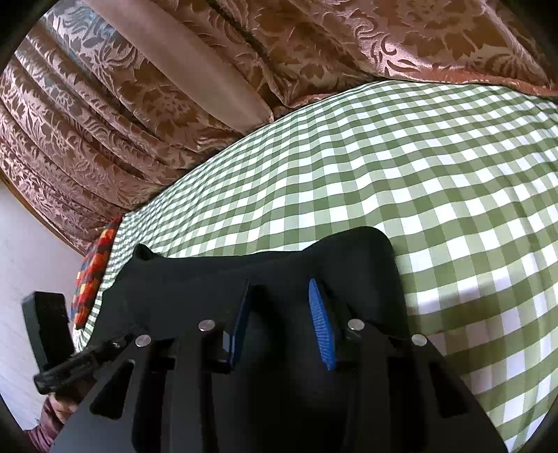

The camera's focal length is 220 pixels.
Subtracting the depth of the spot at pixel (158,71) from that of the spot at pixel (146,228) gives eighteen centimetres.
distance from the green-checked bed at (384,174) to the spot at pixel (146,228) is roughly forty-eight centimetres
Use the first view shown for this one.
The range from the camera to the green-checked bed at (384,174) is seventeen centimetres.
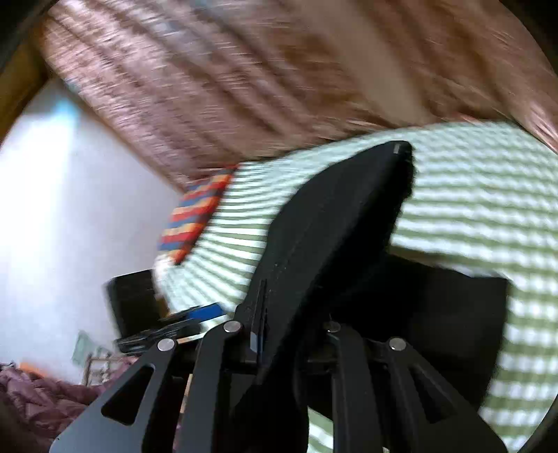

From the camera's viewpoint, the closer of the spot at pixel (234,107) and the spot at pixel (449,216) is the spot at pixel (449,216).
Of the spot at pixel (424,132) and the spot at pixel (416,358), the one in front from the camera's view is the spot at pixel (416,358).
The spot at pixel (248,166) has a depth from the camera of seventy-eight centimetres.
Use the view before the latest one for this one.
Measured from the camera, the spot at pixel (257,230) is twenty-one centimetres away.
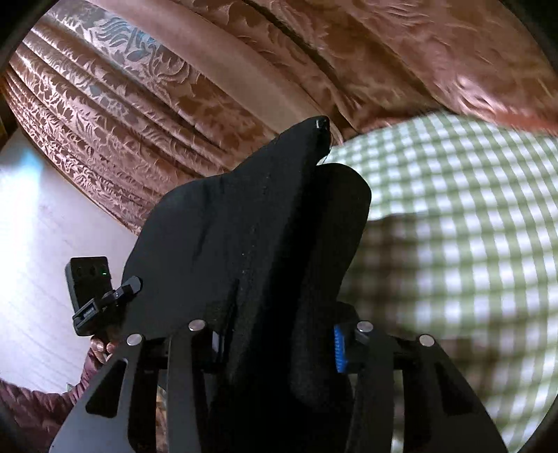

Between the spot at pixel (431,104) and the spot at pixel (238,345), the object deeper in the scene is the spot at pixel (431,104).
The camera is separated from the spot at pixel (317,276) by ten centimetres.
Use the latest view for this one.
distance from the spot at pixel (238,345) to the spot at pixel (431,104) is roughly thirty-nine centimetres
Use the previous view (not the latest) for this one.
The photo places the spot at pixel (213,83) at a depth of forty-two centimetres.
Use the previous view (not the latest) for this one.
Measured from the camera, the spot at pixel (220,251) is fifty-six centimetres away.
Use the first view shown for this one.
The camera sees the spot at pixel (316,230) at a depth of seventeen centimetres.
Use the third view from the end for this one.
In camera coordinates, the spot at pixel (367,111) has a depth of twenty-three centimetres.
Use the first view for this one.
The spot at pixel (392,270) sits twelve centimetres from the camera.
